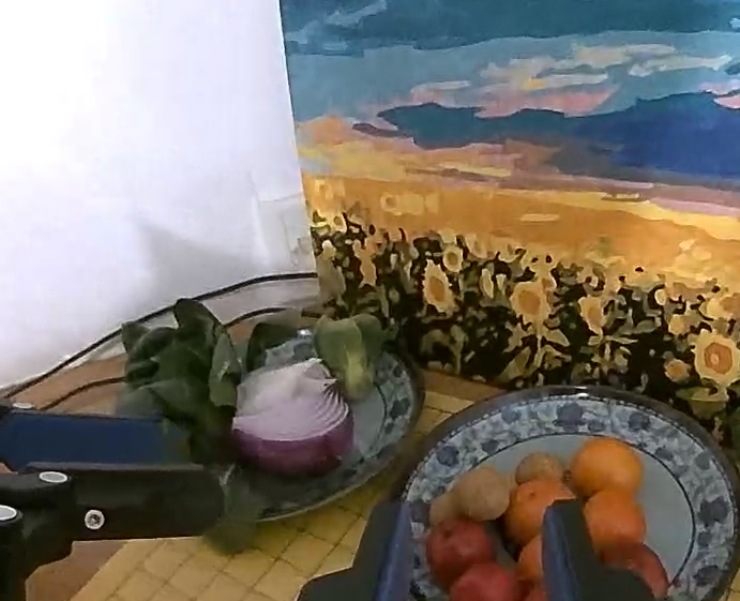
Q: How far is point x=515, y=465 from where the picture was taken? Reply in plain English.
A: It's about 34.0 cm away.
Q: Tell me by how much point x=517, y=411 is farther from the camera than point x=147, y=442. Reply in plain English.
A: 16.7 cm farther.
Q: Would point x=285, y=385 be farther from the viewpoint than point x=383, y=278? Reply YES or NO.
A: NO.
